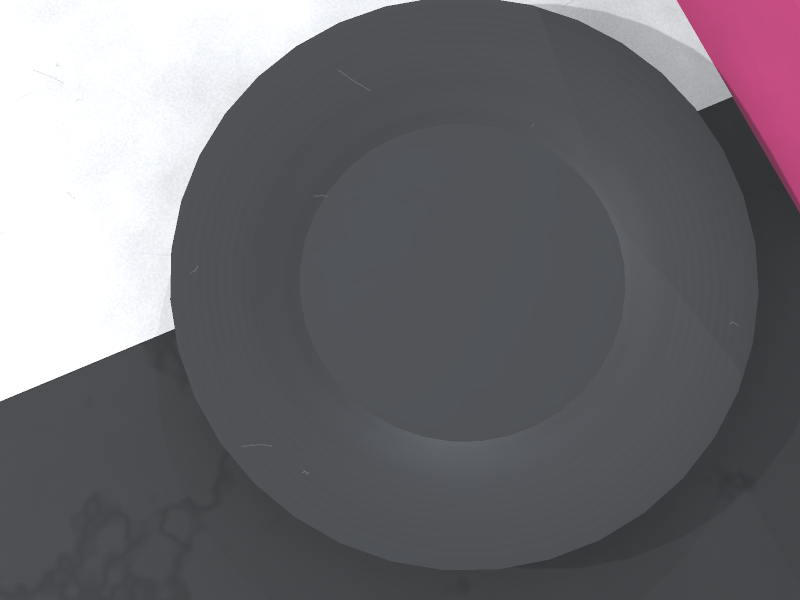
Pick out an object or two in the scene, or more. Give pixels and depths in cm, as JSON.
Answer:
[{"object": "plate", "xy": [464, 283], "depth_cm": 44.9}]

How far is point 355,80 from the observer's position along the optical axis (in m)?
0.46

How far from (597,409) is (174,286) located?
0.444ft

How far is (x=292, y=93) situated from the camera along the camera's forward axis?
0.45 m

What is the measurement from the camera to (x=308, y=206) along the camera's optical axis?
0.45 meters

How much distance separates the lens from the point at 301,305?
448mm

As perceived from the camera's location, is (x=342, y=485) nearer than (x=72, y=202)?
Yes

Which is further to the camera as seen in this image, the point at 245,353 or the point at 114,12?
the point at 114,12

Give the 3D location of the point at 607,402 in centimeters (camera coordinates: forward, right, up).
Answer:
(43.8, 6.4, -3.2)

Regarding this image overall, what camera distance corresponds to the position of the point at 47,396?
0.45m

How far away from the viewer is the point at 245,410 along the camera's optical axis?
43.2 cm

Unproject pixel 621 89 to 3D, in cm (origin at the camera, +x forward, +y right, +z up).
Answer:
(45.4, 7.0, 6.7)

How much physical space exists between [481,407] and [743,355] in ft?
0.27

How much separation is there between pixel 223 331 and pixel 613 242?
0.13m

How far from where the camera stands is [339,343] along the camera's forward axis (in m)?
0.45

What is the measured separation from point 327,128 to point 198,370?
88 millimetres

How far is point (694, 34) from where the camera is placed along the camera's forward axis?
1.547ft
